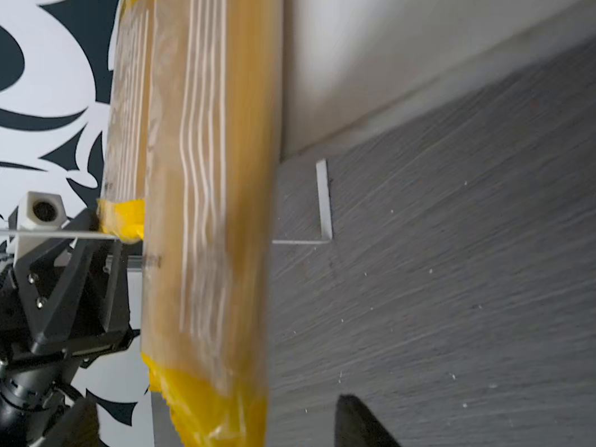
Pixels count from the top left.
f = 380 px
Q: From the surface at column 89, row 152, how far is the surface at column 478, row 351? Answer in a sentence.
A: The vector from the surface at column 89, row 152 to the surface at column 478, row 351 has a length of 54.2 centimeters.
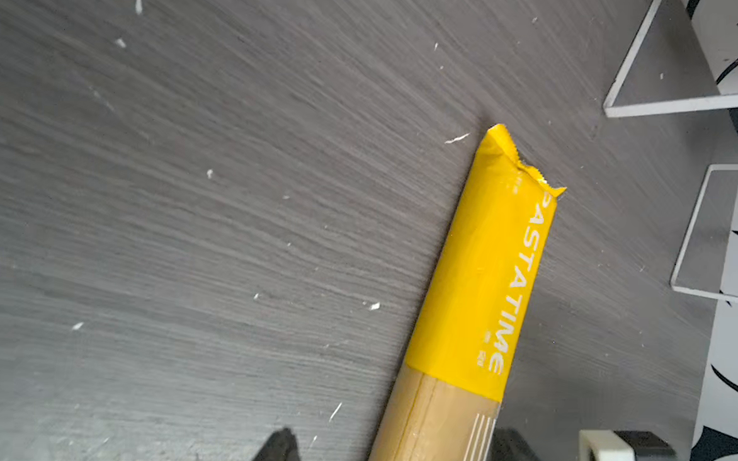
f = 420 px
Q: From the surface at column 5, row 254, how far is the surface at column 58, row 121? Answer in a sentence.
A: The vector from the surface at column 5, row 254 to the surface at column 58, row 121 has a length of 4.6 centimeters.
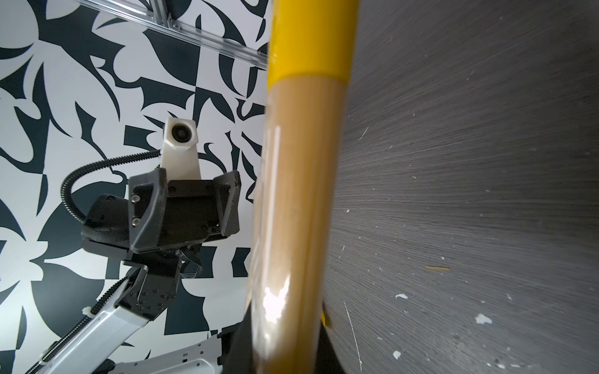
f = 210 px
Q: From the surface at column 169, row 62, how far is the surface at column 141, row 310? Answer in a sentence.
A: The vector from the surface at column 169, row 62 to the surface at column 141, row 310 has a length of 67.7 centimeters.
